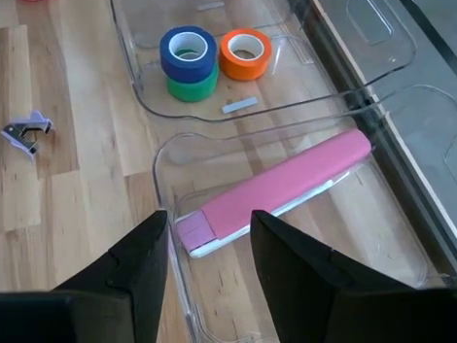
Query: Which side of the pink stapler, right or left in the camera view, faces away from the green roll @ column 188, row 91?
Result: Right.
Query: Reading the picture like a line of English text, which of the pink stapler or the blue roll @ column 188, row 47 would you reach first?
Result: The blue roll.
